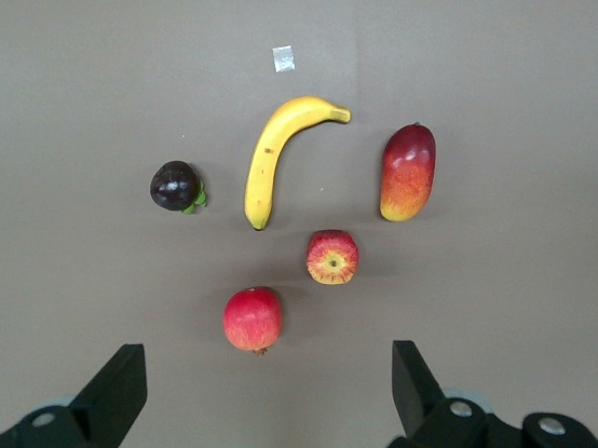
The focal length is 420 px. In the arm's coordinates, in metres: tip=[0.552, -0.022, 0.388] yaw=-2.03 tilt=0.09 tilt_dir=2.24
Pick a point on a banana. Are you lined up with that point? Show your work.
Banana: pixel (277, 151)
Going straight down, the gripper lands at: (302, 189)
Offset right in the image ≈ -0.028 m
Offset up in the image ≈ 0.053 m
Image right, in the arm's axes = (cos(yaw), sin(yaw)) = (cos(-2.03), sin(-2.03)) = (-0.443, -0.896)
Image up, in the arm's axes = (-sin(yaw), cos(yaw)) = (0.896, -0.443)
Move = offset right · image right + offset up · image up = -0.028 · (-0.443, -0.896) + 0.053 · (0.896, -0.443) = (0.060, 0.002) m
Target = tip + move = (0.552, -0.022) + (0.060, 0.002) = (0.612, -0.020) m
Length of the move = √(0.060² + 0.002²) = 0.060 m
Lined up (within 0.02 m)? 0.060 ≥ 0.02, so no
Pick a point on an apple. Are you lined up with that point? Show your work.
Apple: pixel (333, 256)
Going straight down, the gripper lands at: (302, 189)
Offset right in the image ≈ 0.037 m
Offset up in the image ≈ -0.072 m
Image right, in the arm's axes = (cos(yaw), sin(yaw)) = (cos(-2.03), sin(-2.03)) = (-0.443, -0.896)
Image up, in the arm's axes = (-sin(yaw), cos(yaw)) = (0.896, -0.443)
Move = offset right · image right + offset up · image up = 0.037 · (-0.443, -0.896) + (-0.072) · (0.896, -0.443) = (-0.081, -0.001) m
Target = tip + move = (0.552, -0.022) + (-0.081, -0.001) = (0.471, -0.023) m
Length of the move = √((-0.081)² + (-0.001)²) = 0.081 m
Lined up (within 0.02 m)? 0.081 ≥ 0.02, so no
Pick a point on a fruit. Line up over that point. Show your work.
Fruit: pixel (253, 320)
Going straight down, the gripper lands at: (302, 189)
Offset right in the image ≈ -0.062 m
Offset up in the image ≈ -0.151 m
Image right, in the arm's axes = (cos(yaw), sin(yaw)) = (cos(-2.03), sin(-2.03)) = (-0.443, -0.896)
Image up, in the arm's axes = (-sin(yaw), cos(yaw)) = (0.896, -0.443)
Move = offset right · image right + offset up · image up = -0.062 · (-0.443, -0.896) + (-0.151) · (0.896, -0.443) = (-0.108, 0.122) m
Target = tip + move = (0.552, -0.022) + (-0.108, 0.122) = (0.444, 0.100) m
Length of the move = √((-0.108)² + 0.122²) = 0.163 m
Already lined up (within 0.02 m)? 0.163 ≥ 0.02, so no
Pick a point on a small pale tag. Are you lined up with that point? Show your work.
Small pale tag: pixel (284, 59)
Going straight down, the gripper lands at: (302, 189)
Offset right in the image ≈ -0.020 m
Offset up in the image ≈ 0.166 m
Image right, in the arm's axes = (cos(yaw), sin(yaw)) = (cos(-2.03), sin(-2.03)) = (-0.443, -0.896)
Image up, in the arm's axes = (-sin(yaw), cos(yaw)) = (0.896, -0.443)
Move = offset right · image right + offset up · image up = -0.020 · (-0.443, -0.896) + 0.166 · (0.896, -0.443) = (0.158, -0.056) m
Target = tip + move = (0.552, -0.022) + (0.158, -0.056) = (0.710, -0.078) m
Length of the move = √(0.158² + (-0.056)²) = 0.168 m
Lined up (within 0.02 m)? 0.168 ≥ 0.02, so no
